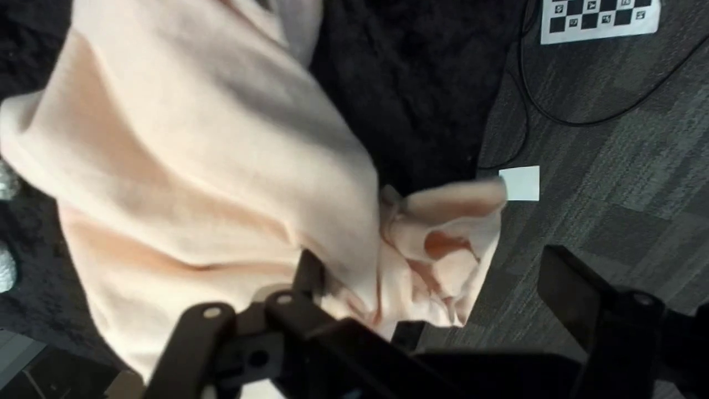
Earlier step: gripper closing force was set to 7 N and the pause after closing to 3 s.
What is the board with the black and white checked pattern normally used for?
Calibrating or tracking a camera
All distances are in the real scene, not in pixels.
Judging from the image, how far is pixel 203,351 from pixel 313,175?
2.8 inches
Estimate the camera's range to the spot at 421,95.
6.1 inches
What is the true 3D distance from the spot at 421,95 to pixel 404,233?
2.2 inches
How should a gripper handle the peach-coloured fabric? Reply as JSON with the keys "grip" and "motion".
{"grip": "pinch a fold or edge firmly", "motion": "lift slowly so it doesn't slip or snag"}
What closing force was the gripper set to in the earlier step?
7 N
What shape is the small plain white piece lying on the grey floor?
Roughly square
